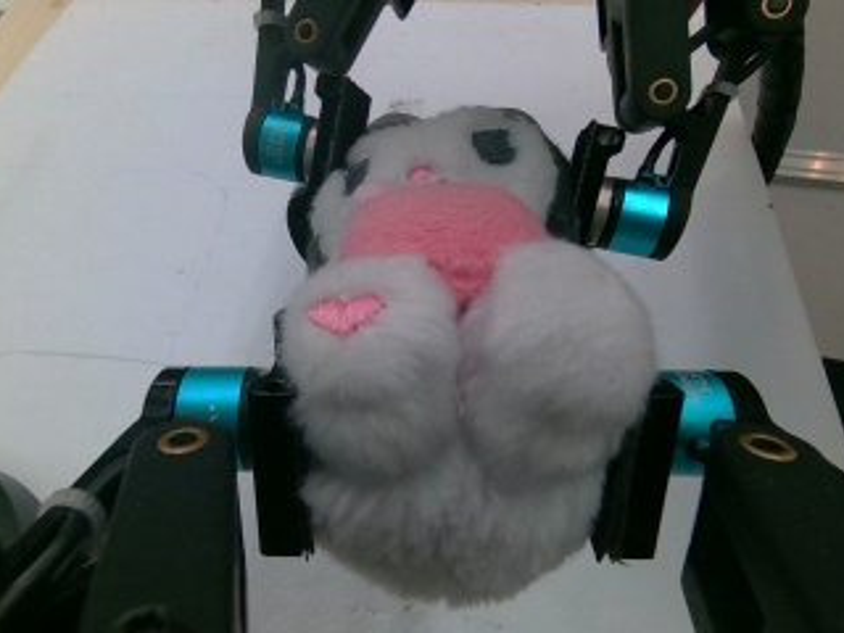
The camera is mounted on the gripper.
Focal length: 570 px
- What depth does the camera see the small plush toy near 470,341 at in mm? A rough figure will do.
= 63
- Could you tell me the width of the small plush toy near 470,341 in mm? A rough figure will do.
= 40
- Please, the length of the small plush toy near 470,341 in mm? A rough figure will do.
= 70
